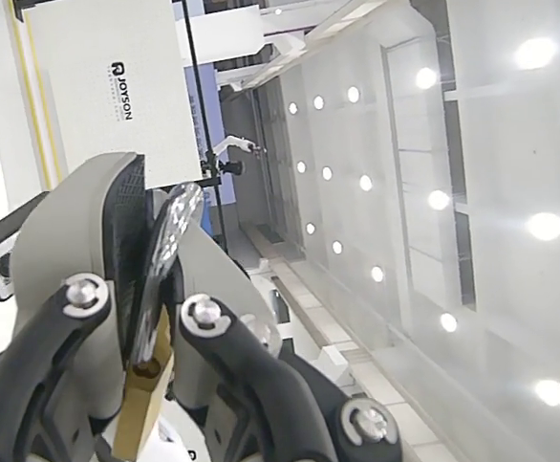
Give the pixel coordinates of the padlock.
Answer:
[141,408]

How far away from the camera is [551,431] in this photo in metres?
5.32

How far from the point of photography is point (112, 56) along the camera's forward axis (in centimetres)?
290.9

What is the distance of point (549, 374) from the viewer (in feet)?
17.24

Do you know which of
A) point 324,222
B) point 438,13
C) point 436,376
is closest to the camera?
point 438,13

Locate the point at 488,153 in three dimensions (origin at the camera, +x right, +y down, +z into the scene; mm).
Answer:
(2205, -846, 5525)

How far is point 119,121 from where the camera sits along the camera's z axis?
119.42 inches

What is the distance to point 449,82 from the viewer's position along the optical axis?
5.91m

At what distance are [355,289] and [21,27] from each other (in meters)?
6.50

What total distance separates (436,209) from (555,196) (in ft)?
5.15

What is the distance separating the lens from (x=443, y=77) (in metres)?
5.95

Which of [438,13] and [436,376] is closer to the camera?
[438,13]

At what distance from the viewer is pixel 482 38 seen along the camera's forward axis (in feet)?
17.43

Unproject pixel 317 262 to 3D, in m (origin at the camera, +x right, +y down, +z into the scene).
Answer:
(0.649, 0.559, 8.761)

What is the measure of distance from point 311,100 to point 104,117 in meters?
5.67

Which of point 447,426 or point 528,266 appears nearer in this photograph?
point 528,266

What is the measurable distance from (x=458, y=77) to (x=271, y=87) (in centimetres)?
357.8

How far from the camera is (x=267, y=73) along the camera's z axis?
820.7 cm
